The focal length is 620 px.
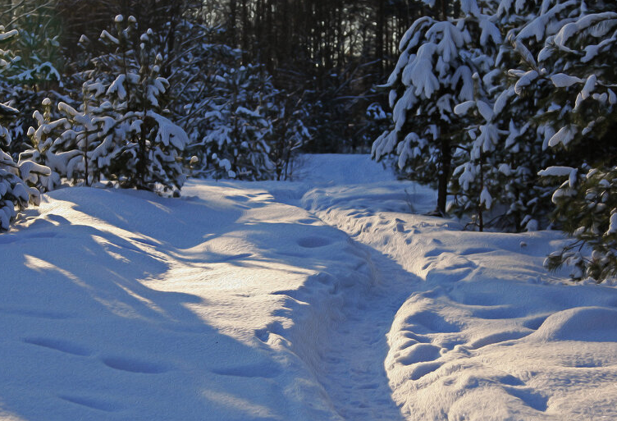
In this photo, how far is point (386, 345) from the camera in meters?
5.83

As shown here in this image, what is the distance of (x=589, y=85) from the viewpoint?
241 inches

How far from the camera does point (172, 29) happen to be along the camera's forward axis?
20.5 metres

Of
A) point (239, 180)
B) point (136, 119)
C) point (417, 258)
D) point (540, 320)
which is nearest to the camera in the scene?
point (540, 320)

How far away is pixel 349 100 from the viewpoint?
31.8 m

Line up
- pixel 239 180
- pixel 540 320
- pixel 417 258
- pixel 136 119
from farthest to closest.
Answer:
pixel 239 180 → pixel 136 119 → pixel 417 258 → pixel 540 320

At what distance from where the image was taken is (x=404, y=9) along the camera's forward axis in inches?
1263

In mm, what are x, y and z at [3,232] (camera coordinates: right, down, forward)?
(-3858, 274, 7966)

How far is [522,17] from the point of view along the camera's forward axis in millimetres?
10944

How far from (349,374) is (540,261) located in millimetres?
4602

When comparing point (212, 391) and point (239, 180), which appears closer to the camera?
point (212, 391)

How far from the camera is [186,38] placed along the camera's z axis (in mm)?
20769

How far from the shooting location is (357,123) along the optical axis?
103 ft

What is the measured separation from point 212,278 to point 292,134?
58.7ft

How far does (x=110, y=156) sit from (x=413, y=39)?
269 inches

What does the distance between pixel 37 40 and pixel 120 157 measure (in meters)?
13.0

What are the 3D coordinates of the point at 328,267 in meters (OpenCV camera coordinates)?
(0.26, 0.72, 7.82)

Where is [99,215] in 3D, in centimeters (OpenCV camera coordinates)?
(-334, 7, 1001)

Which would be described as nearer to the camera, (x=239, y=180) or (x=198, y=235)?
(x=198, y=235)

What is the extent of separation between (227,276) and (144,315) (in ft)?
6.00

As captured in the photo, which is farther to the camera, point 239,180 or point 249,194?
point 239,180

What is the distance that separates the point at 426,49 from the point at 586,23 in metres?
6.33

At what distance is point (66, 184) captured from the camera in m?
14.6
